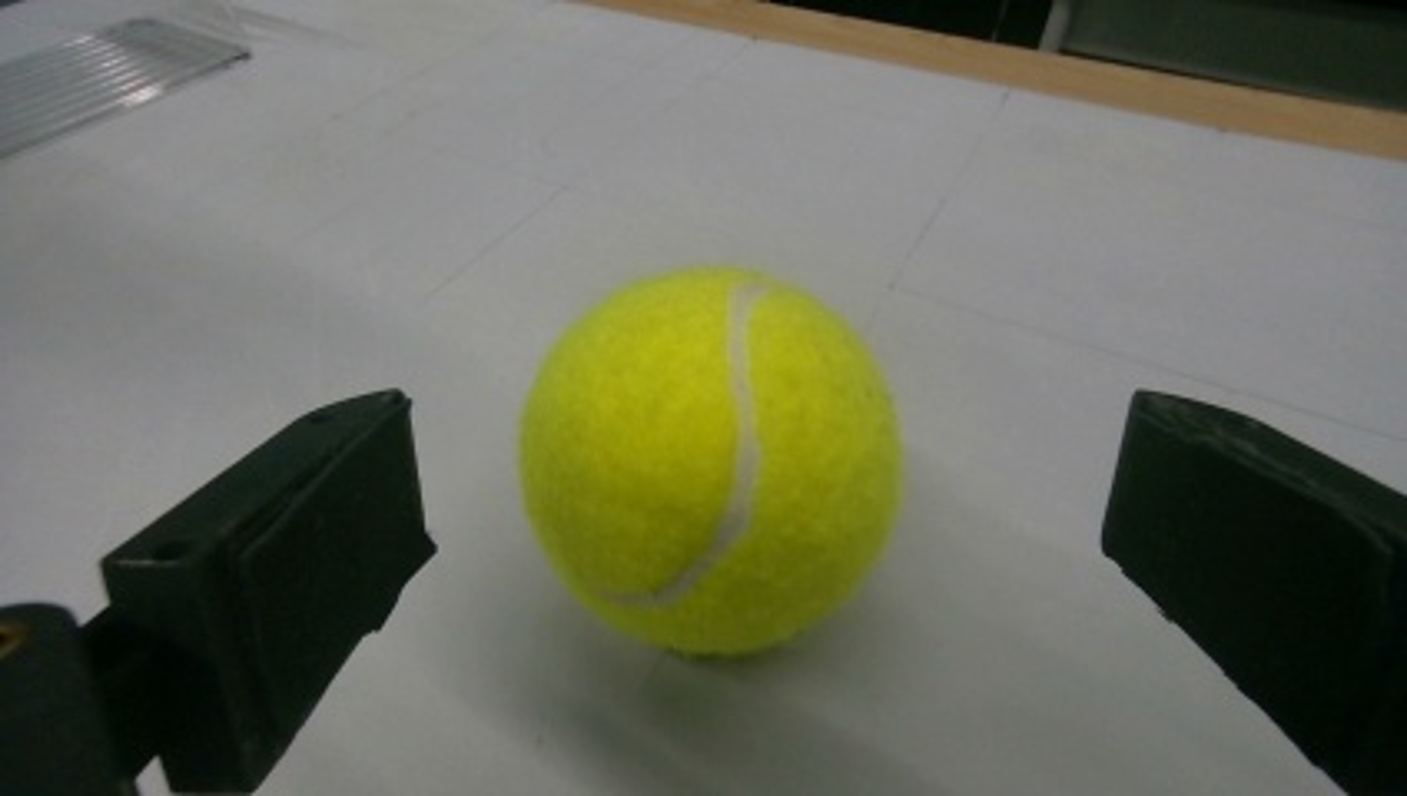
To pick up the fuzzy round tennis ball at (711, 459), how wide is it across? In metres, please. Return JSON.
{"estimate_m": 0.058}
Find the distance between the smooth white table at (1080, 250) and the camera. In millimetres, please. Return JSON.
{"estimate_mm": 225}
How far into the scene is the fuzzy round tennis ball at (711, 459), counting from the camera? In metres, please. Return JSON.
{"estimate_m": 0.098}
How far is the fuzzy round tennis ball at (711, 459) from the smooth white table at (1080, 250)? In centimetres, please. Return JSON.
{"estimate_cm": 18.1}
